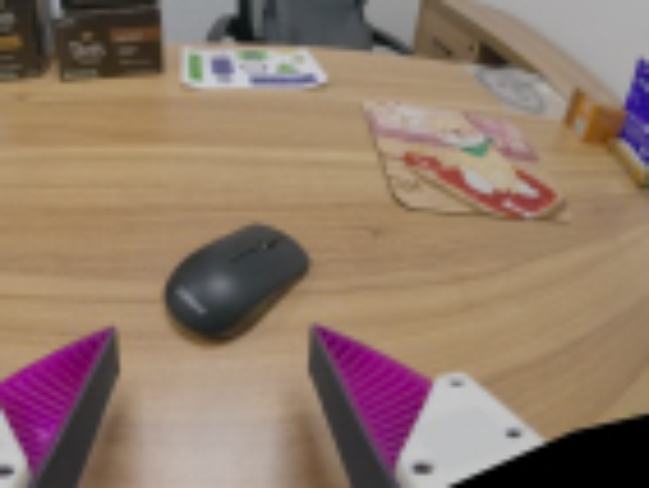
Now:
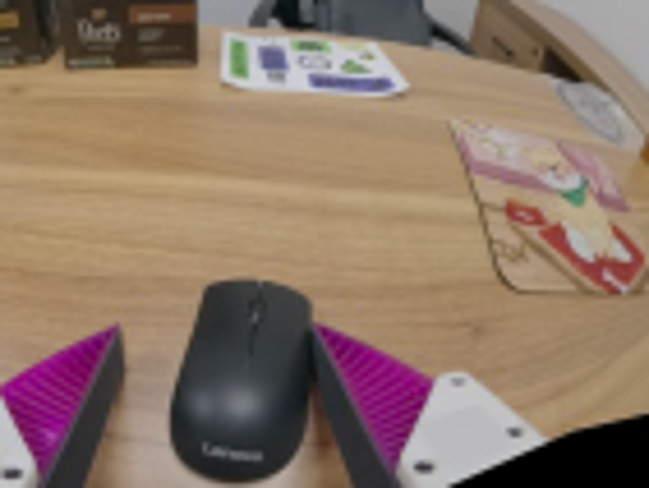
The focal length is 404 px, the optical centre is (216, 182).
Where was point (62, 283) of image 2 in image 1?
[77, 214]
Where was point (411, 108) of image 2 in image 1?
[330, 94]
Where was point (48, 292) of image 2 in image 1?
[68, 220]
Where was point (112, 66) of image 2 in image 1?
[97, 76]
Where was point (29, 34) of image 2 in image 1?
[30, 53]
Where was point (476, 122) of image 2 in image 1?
[386, 101]
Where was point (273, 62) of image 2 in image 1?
[222, 68]
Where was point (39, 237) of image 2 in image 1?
[57, 189]
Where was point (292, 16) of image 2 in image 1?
[244, 32]
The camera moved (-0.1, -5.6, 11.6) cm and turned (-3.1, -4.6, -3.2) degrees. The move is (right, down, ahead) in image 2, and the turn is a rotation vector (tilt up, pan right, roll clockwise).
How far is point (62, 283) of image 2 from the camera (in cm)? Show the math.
Same point in image 1: (77, 214)
Lens distortion: too large to triangulate
Depth ≈ 22.2 cm
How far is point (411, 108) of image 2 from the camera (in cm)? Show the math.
Same point in image 1: (330, 94)
Lens distortion: too large to triangulate
Depth ≈ 36.9 cm
